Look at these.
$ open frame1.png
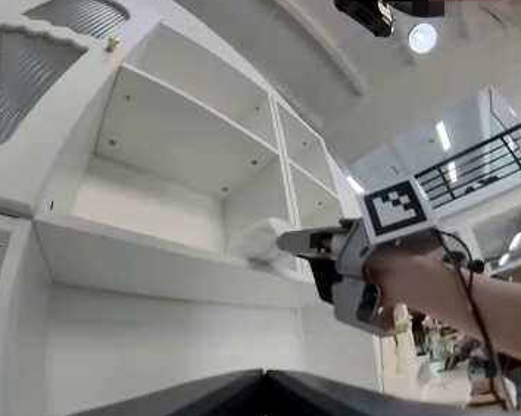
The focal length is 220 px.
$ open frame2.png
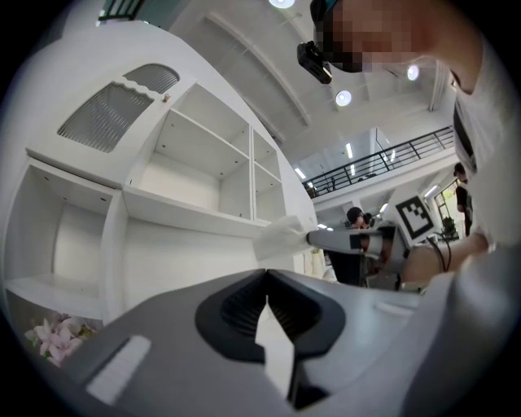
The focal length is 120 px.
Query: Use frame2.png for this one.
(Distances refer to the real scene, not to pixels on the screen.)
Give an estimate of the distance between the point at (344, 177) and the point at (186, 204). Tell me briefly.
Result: Around 190.9 inches.
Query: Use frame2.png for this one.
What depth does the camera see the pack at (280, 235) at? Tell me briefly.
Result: Somewhere near 7.4 inches.
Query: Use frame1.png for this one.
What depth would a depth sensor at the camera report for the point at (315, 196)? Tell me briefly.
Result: Its depth is about 28.1 inches.
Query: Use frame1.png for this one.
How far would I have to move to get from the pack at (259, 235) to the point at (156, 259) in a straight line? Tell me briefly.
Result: Straight line: 5.7 inches.
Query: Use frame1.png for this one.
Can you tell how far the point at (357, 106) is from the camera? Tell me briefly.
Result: Around 194.2 inches.
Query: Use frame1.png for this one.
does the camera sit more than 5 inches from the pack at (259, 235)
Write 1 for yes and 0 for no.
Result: 1
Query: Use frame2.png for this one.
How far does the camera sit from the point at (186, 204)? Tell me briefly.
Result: 11.1 inches.
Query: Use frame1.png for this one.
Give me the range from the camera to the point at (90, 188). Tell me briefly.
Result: It's 16.9 inches away.
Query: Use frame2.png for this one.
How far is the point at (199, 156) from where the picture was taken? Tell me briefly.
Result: It's 20.0 inches away.
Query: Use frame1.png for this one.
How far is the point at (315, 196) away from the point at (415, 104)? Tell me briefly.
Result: Around 217.0 inches.
